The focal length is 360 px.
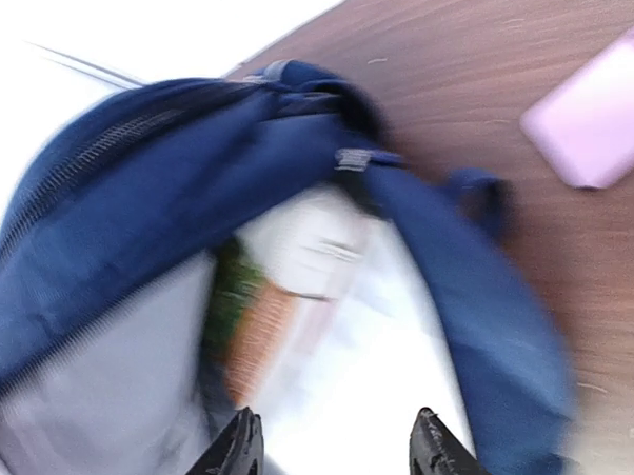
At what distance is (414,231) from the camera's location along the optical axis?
0.180 m

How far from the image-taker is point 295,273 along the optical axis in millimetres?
231

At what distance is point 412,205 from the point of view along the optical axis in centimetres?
18.3

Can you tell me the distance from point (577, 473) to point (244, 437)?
0.691 ft

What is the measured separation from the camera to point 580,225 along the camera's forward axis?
0.182 metres

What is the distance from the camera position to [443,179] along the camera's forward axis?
25.7 cm

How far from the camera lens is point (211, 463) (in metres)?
0.064

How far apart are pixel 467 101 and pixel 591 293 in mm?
173

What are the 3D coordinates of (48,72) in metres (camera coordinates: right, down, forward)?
(-0.547, -0.332, 0.529)

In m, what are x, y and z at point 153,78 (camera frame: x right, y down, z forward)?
(-0.351, -0.337, 0.656)

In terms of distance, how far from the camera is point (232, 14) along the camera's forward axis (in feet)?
1.547

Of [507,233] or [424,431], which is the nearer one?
[424,431]

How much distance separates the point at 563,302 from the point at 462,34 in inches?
9.47

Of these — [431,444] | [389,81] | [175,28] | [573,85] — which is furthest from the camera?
[175,28]

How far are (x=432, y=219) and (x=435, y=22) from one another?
0.769ft

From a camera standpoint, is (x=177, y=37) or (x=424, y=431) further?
(x=177, y=37)

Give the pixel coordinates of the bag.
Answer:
[144,195]

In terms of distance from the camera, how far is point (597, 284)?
6.60 inches
